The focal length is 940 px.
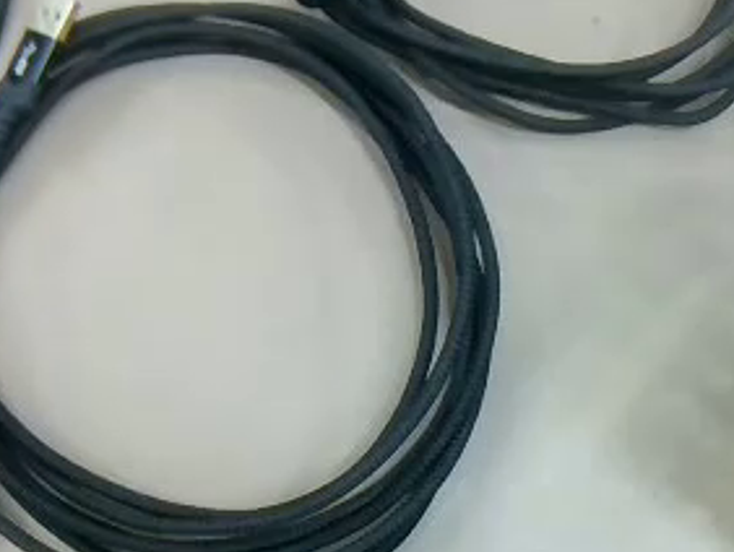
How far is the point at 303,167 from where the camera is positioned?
275 millimetres

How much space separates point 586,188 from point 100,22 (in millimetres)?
155

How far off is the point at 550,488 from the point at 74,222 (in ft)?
0.514

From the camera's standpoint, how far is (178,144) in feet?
0.908

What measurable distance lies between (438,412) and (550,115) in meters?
0.097

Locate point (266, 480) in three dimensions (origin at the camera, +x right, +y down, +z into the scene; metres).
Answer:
(-0.028, 0.054, 0.249)

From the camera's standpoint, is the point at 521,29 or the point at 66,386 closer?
the point at 66,386

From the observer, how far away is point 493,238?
270mm

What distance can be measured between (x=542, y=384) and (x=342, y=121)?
0.097 m

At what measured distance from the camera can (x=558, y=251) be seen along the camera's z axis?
0.269m

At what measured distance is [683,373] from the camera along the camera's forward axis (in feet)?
0.853

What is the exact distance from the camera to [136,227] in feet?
0.882

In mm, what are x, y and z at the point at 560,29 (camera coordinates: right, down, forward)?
(60, -80, 291)

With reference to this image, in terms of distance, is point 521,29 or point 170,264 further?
point 521,29

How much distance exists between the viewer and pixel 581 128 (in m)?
0.278

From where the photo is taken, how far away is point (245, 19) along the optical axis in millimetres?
276

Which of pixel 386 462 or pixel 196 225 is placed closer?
pixel 386 462

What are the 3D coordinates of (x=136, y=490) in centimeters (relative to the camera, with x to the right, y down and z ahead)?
(-6.4, 5.6, 24.7)

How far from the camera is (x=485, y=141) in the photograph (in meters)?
0.279

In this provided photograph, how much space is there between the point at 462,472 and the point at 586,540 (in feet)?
0.129

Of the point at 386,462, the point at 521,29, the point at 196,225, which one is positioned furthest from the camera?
the point at 521,29

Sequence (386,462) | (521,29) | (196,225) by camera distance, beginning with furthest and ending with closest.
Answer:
1. (521,29)
2. (196,225)
3. (386,462)

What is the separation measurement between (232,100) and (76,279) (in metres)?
0.070
